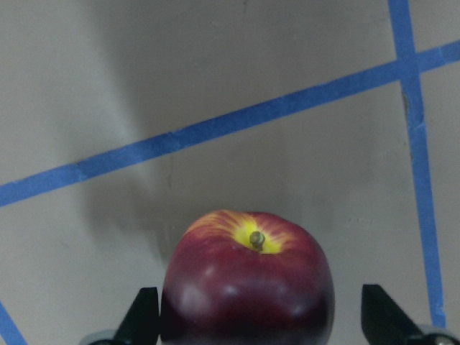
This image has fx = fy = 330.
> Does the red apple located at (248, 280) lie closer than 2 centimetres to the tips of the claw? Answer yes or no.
No.
